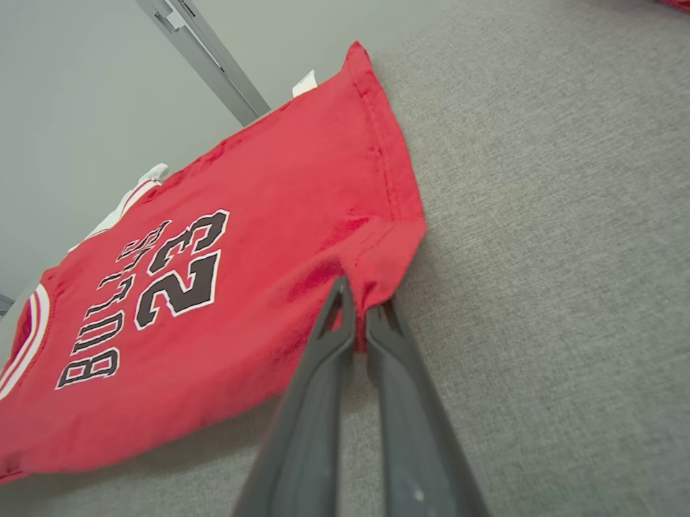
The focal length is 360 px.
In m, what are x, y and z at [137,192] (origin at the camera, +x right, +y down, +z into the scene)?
(-0.239, -0.077, 0.409)

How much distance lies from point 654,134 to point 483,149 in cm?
7.1

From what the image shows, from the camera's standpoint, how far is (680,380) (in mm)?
103

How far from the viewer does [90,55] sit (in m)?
0.631

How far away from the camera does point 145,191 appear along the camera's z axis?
400 millimetres

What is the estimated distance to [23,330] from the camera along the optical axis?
0.338 m

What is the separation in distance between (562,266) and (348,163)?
0.454 feet

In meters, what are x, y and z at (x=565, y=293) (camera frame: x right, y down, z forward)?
(0.082, 0.013, 0.131)

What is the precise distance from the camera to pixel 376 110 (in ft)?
0.820

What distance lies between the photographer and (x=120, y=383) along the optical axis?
215mm

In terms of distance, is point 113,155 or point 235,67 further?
point 113,155

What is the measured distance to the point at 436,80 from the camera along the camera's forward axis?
247 mm

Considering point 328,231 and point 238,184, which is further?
point 238,184

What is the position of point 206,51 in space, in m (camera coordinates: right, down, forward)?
(-0.252, -0.379, 0.641)

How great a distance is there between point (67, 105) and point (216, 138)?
11.31 inches

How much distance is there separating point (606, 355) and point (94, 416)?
0.240m

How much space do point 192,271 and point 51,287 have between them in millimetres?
227

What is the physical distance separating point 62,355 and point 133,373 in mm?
118

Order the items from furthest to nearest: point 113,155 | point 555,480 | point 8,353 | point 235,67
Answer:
point 113,155
point 235,67
point 8,353
point 555,480

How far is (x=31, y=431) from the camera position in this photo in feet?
0.703

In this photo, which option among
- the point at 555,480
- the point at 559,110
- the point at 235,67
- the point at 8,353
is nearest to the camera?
the point at 555,480

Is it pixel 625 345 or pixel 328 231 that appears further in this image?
pixel 328 231

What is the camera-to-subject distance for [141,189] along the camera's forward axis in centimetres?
40.7
